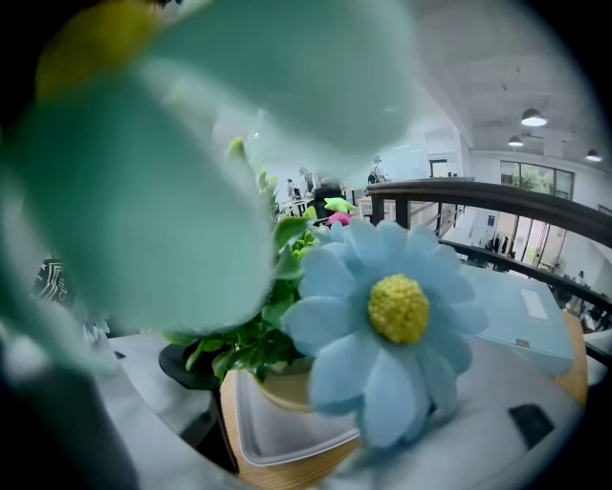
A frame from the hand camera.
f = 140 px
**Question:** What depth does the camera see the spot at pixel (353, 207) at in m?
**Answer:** Maybe 1.613 m.

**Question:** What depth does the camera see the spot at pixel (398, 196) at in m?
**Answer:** Maybe 0.542 m.

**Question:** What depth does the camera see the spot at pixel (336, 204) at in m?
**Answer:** Maybe 1.588 m.

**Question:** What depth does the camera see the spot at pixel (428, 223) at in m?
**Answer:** Maybe 1.105 m.

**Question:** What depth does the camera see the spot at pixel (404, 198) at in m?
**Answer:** Maybe 0.518 m.

